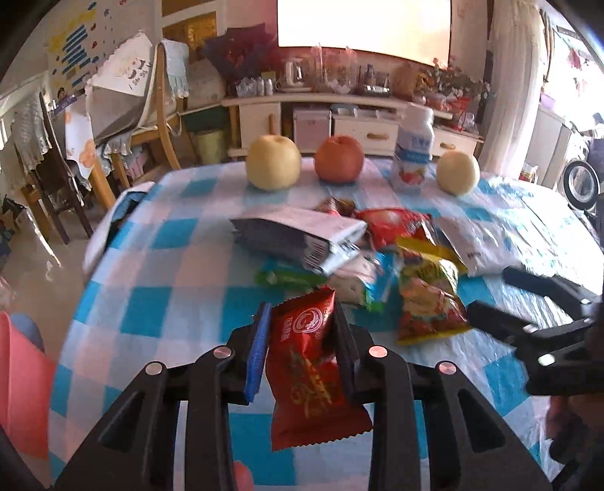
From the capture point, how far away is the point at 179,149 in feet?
4.37

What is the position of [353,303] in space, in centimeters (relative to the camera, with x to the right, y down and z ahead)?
(3.9, 4.2, 17.7)

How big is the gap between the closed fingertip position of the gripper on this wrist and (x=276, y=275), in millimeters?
62

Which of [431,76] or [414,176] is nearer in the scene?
[414,176]

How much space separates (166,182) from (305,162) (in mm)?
254

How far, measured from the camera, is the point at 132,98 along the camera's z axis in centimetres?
74.1

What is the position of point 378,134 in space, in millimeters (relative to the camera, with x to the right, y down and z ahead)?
(446, -691, 1216)

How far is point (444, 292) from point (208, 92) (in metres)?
1.53

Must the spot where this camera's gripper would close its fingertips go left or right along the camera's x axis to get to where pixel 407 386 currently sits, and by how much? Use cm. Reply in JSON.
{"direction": "right", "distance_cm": 3.2}

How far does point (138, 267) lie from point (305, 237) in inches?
7.72

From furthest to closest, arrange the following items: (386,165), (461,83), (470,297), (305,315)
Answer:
(461,83), (386,165), (470,297), (305,315)

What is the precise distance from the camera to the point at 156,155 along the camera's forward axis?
4.744 feet

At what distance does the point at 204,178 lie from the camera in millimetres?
357

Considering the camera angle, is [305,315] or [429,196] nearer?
[305,315]

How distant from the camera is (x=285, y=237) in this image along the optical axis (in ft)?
0.60

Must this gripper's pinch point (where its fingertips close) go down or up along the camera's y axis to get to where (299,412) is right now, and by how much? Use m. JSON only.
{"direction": "down", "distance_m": 0.029}

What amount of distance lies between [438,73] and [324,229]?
1.75 metres

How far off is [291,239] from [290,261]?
1.9 centimetres

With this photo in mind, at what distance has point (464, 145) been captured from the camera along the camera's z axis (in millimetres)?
1223

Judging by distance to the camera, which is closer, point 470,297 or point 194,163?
point 470,297

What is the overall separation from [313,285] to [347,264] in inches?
1.24

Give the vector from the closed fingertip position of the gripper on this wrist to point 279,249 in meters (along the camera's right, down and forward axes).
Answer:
(-0.020, -0.036, 0.062)

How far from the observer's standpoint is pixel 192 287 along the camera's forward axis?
201 mm

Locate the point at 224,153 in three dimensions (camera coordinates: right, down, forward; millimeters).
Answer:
(-515, -624, 1344)

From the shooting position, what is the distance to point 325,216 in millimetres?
197

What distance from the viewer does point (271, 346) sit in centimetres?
9.9

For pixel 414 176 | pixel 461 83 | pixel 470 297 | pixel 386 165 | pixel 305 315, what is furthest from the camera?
pixel 461 83
